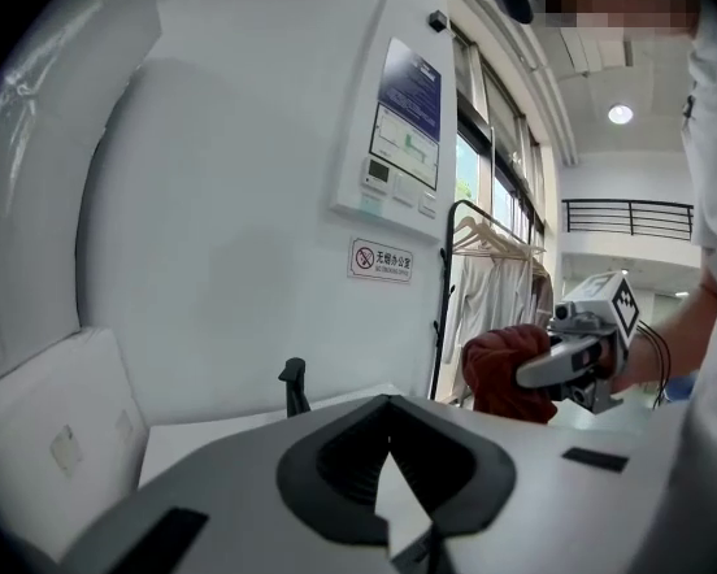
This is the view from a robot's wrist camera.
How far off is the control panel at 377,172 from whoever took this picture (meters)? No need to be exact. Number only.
0.51
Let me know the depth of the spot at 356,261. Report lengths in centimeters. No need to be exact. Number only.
57
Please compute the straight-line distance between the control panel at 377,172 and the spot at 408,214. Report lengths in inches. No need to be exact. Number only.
6
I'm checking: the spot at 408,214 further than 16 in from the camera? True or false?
true
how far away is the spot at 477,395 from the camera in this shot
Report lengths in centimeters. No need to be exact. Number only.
16
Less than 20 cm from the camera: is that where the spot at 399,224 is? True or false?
false
